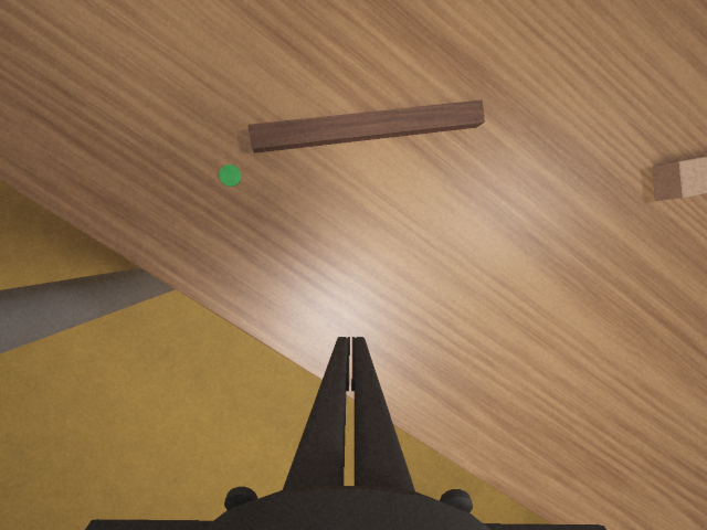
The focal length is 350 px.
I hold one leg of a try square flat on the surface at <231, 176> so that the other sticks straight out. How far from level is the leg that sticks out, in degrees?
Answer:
90
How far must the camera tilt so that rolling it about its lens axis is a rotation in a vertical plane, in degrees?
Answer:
82
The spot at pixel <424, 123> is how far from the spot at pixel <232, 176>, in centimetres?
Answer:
18.2
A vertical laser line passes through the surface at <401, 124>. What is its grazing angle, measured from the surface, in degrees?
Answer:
90
